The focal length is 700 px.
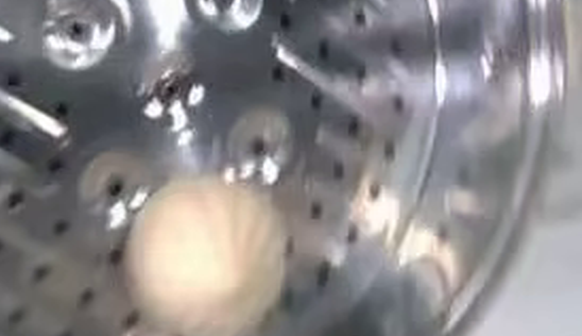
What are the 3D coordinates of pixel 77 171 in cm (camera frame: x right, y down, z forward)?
(-9.6, 0.1, 30.6)

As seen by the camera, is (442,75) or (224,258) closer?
(224,258)

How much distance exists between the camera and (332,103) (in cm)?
35.2

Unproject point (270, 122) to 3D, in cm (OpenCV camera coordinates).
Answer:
(-1.1, -2.1, 34.0)

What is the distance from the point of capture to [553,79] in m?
0.317

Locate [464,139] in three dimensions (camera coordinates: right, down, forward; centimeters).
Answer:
(7.9, -1.3, 35.3)

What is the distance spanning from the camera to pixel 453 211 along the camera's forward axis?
345 mm

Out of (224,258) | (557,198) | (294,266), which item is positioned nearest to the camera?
(224,258)

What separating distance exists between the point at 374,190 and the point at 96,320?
0.500 feet

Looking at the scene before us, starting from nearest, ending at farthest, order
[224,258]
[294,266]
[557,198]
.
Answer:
[224,258] → [294,266] → [557,198]

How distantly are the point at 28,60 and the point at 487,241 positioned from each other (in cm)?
21.4

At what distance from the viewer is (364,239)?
14.30 inches

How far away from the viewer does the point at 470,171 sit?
1.138 ft

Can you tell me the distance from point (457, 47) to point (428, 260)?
0.103 meters

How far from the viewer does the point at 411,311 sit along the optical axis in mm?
324

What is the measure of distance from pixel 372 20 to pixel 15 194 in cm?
19.0

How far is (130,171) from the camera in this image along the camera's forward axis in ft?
1.037

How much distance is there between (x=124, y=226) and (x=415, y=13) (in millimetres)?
174

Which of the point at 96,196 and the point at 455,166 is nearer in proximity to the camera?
the point at 96,196

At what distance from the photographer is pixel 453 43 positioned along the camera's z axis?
0.360 meters

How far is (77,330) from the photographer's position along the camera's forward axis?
0.312 metres

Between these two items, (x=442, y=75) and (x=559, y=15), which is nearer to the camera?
(x=559, y=15)

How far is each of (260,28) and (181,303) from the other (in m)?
0.134
